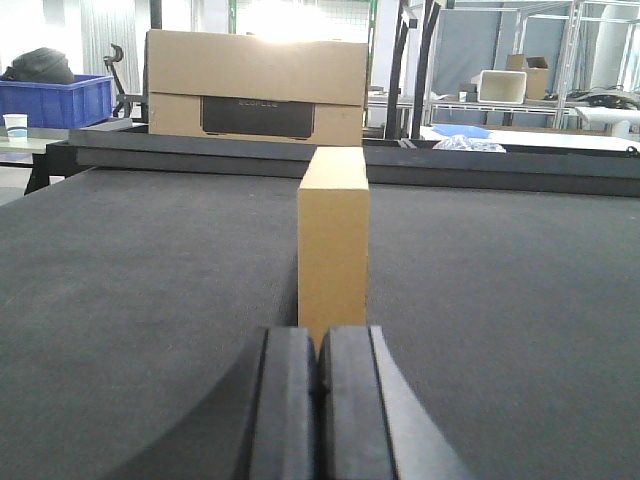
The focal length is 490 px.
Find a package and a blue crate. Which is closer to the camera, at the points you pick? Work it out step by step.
Package: at (333, 241), depth ≈ 36.5 cm
Blue crate: at (61, 99), depth ≈ 158.9 cm
Comparison: 36.5 < 158.9
Closer: package
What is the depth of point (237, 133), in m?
1.055
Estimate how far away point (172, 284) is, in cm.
53.3
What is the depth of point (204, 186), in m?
0.955
